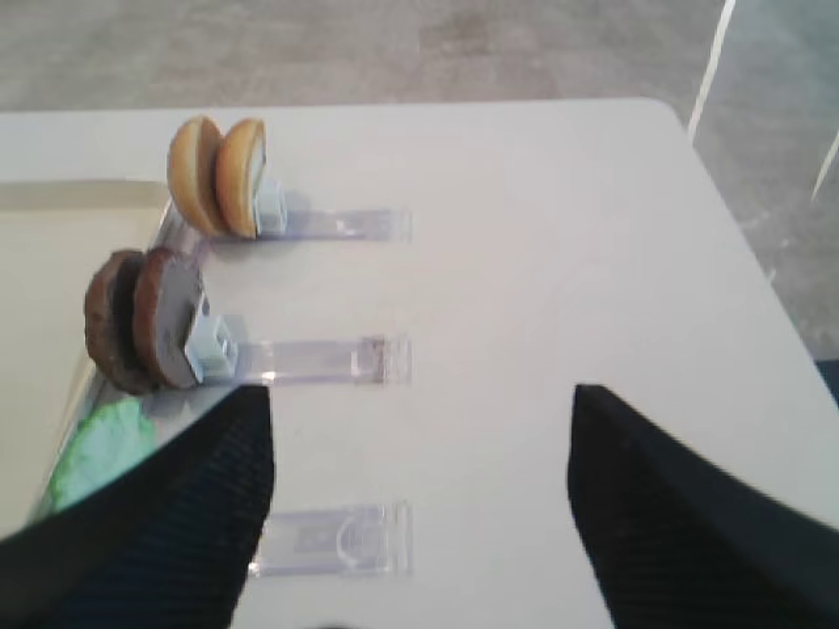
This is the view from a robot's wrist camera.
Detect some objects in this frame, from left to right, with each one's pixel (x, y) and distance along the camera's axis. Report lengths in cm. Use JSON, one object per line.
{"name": "beige tray", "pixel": [54, 236], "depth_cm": 54.1}
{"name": "brown burger patty", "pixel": [109, 296], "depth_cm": 36.7}
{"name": "brown burger patty", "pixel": [168, 291], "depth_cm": 38.1}
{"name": "clear plastic rail", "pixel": [365, 540], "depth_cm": 35.6}
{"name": "clear plastic rail", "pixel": [380, 361], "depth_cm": 44.4}

